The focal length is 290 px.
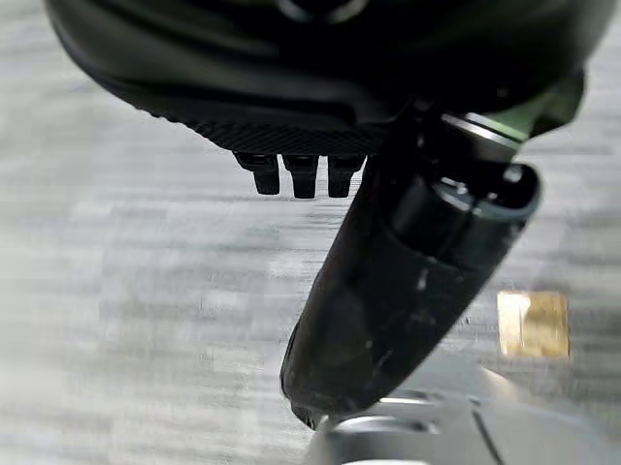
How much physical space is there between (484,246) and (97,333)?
812 mm

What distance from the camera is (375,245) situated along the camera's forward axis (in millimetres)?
61

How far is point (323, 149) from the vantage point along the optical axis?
7.6 centimetres

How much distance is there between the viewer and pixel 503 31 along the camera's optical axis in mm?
38

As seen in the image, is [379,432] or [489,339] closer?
[379,432]

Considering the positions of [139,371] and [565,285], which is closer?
[565,285]

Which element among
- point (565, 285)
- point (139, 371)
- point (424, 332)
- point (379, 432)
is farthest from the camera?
point (139, 371)

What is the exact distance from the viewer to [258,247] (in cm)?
62.8

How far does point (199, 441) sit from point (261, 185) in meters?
0.650

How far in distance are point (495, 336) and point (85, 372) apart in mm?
844

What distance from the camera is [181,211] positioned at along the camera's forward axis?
0.660 m

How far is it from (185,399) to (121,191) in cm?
48.6

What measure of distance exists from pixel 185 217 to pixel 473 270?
69.3cm

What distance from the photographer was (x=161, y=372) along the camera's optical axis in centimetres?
61.4

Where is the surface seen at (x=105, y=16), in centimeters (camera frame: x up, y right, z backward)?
(3.4, -3.2, -4.3)

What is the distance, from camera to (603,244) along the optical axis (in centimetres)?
55.1

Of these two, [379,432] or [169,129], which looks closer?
[379,432]

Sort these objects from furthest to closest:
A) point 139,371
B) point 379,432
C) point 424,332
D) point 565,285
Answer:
point 139,371
point 565,285
point 379,432
point 424,332

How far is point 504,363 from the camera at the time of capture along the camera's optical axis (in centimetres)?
54.2

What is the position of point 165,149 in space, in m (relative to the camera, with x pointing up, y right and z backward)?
(0.219, -0.370, -0.685)

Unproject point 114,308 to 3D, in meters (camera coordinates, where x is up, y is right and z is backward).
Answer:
(-0.142, -0.461, -0.645)

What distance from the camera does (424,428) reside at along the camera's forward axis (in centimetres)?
13.8

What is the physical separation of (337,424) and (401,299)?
93 millimetres
